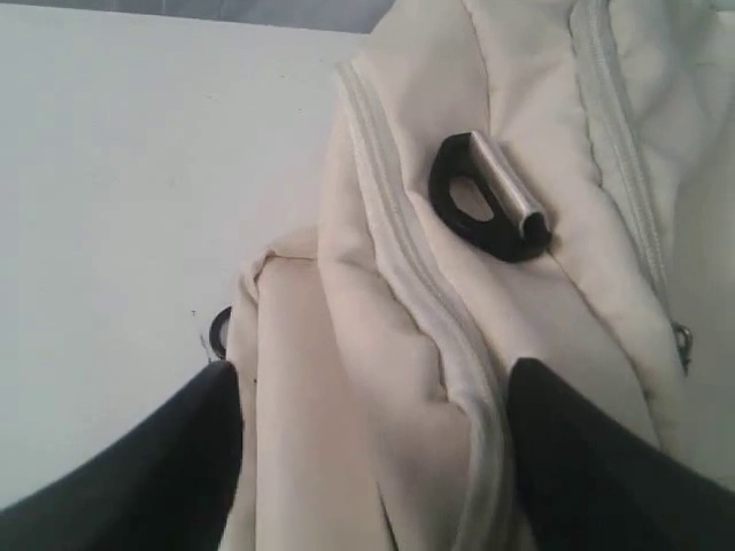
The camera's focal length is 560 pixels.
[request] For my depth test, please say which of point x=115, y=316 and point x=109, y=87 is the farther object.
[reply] point x=109, y=87
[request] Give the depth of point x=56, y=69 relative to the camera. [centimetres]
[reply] 35.4
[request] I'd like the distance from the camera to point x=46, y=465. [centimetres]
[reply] 22.7
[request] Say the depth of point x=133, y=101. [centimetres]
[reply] 36.1
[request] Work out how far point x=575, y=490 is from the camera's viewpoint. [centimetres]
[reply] 8.5
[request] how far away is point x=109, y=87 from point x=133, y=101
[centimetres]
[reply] 1.7
